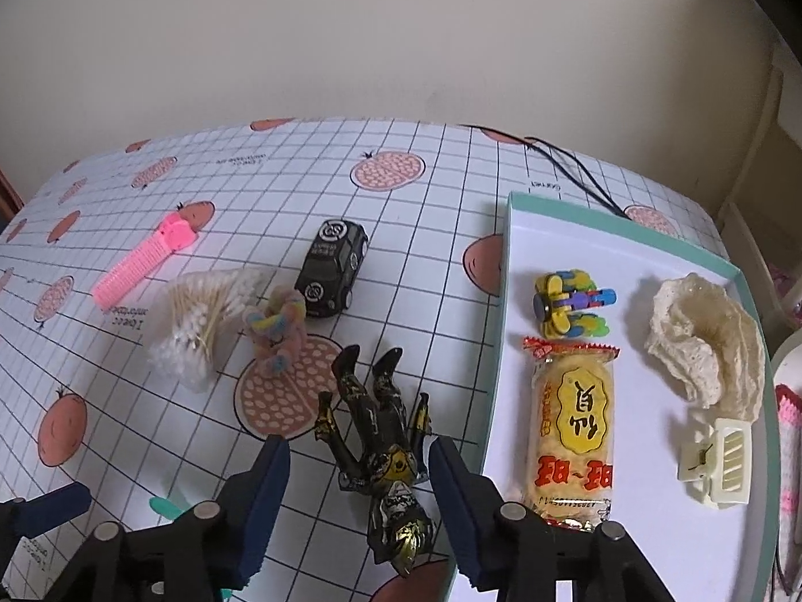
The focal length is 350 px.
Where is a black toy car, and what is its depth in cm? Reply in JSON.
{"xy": [325, 281], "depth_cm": 19.8}
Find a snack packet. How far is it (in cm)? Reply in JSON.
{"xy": [571, 470], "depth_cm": 13.1}
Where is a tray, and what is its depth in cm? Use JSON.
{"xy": [551, 239], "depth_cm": 22.4}
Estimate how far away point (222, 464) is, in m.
0.164
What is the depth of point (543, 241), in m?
0.224
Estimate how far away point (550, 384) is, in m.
0.154
